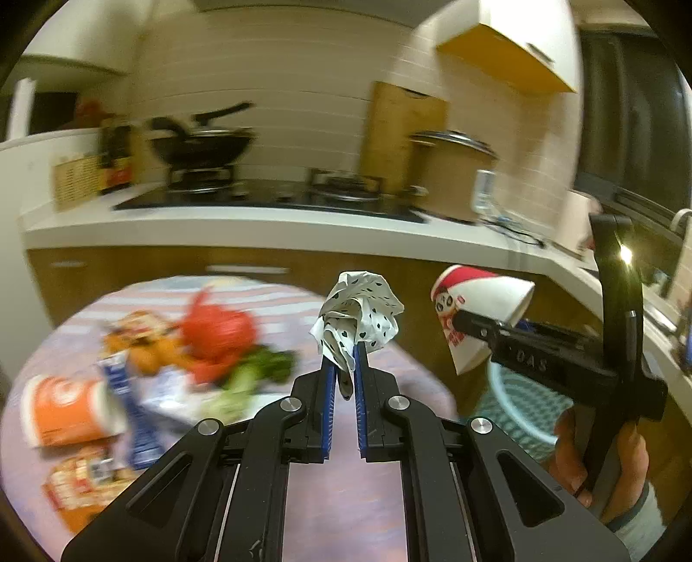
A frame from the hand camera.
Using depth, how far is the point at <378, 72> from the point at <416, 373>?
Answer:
about 102.5 centimetres
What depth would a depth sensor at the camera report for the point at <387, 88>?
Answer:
about 78.5 centimetres
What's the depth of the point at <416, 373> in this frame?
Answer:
about 31.8 centimetres
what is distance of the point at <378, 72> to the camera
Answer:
about 75.9 centimetres
